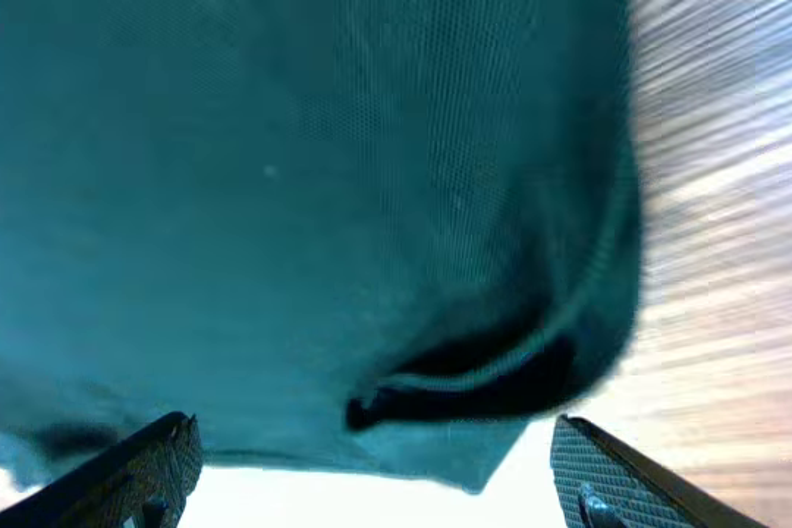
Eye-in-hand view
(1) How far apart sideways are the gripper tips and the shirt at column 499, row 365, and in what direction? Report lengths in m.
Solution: 0.038 m right.
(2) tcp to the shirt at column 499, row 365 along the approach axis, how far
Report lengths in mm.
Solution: 49 mm ahead.
